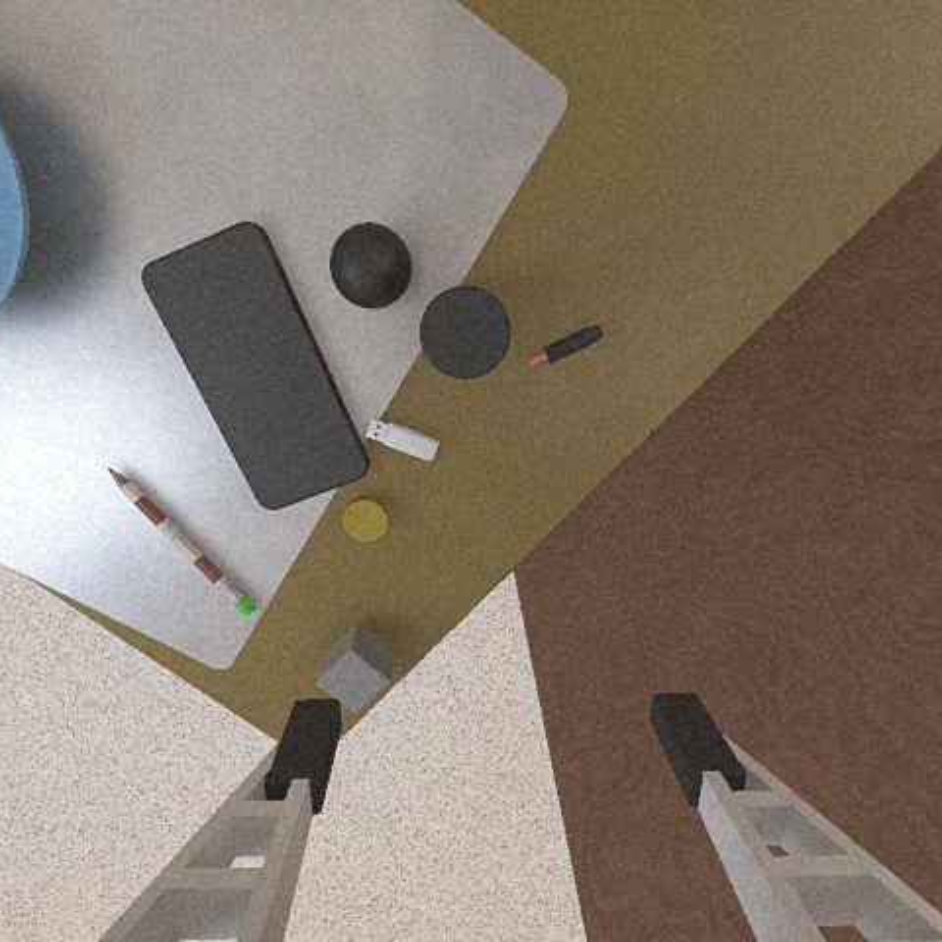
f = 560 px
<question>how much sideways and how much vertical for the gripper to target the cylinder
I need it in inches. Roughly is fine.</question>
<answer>Left: 0 inches / up: 3 inches.</answer>
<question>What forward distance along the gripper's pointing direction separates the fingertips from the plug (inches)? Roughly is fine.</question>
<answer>9 inches.</answer>
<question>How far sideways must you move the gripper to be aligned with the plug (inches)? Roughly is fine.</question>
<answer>Right: 2 inches.</answer>
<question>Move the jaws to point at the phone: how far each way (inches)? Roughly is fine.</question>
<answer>Left: 5 inches / up: 2 inches.</answer>
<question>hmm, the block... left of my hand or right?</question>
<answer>Left.</answer>
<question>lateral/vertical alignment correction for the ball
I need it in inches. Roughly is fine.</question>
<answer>Left: 2 inches / up: 4 inches.</answer>
